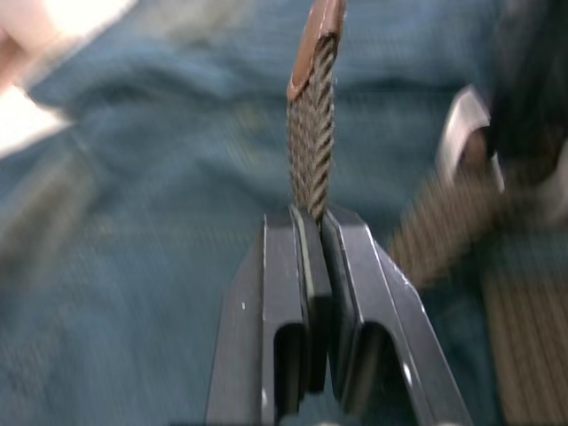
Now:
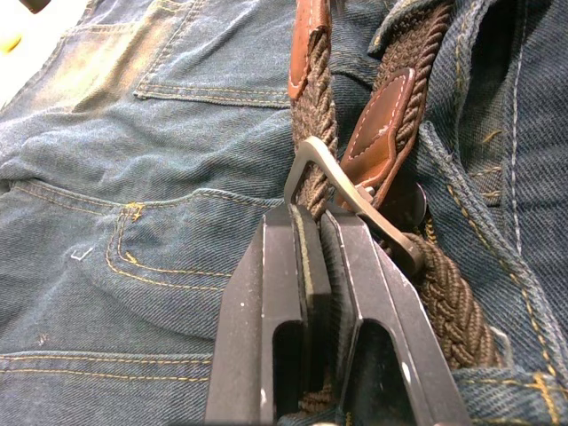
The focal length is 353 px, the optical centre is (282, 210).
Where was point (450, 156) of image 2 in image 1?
moved
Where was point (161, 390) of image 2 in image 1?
hidden
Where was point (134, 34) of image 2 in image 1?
out of view
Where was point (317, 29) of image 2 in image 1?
moved
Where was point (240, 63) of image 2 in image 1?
hidden
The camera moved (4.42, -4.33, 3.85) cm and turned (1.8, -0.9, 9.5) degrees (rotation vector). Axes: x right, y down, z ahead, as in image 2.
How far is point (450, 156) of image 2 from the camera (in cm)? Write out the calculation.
Same point in image 1: it moved, so can't triangulate
Depth ≈ 10.2 cm
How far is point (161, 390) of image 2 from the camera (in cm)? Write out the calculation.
Same point in image 1: hidden, so can't triangulate
Depth ≈ 13.5 cm
